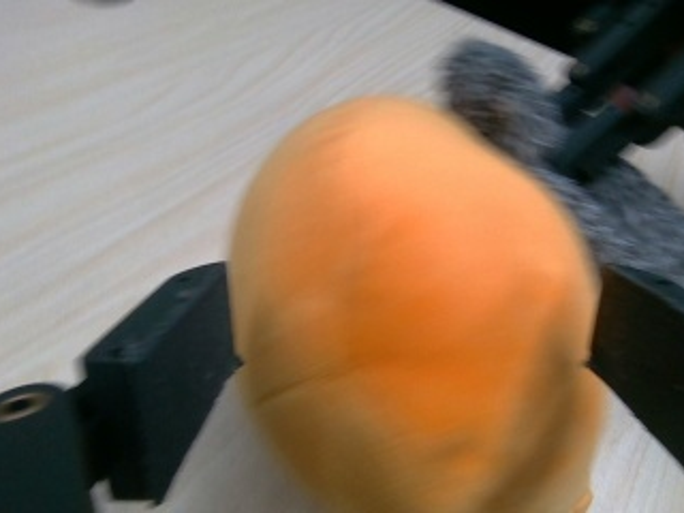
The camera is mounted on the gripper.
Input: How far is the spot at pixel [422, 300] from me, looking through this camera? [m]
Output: ~0.094 m
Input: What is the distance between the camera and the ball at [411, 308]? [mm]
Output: ~94 mm
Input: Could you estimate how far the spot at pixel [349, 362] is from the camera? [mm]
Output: ~98 mm
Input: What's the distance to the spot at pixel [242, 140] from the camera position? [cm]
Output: ~27.7 cm
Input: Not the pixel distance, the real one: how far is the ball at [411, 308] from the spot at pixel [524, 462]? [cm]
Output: ~4.5 cm
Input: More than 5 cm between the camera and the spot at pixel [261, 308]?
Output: yes
